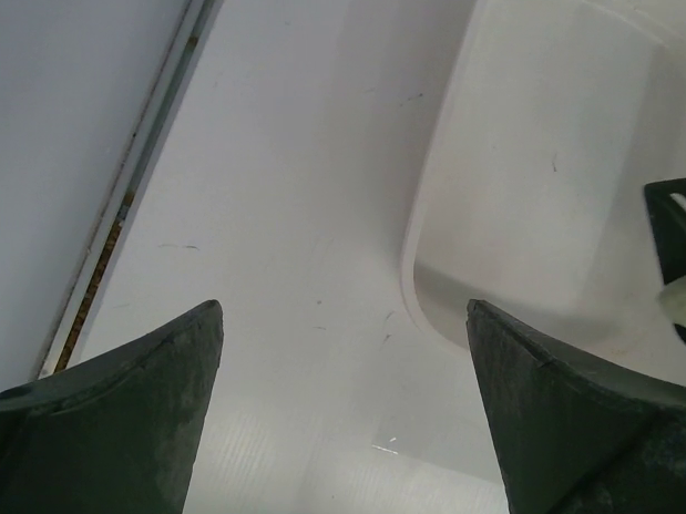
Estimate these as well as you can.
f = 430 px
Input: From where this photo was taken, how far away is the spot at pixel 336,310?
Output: 36.2cm
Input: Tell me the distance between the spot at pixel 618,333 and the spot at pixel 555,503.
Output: 37.7cm
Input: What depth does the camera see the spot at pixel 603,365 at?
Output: 8.8cm
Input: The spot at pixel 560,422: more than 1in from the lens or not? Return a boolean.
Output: True
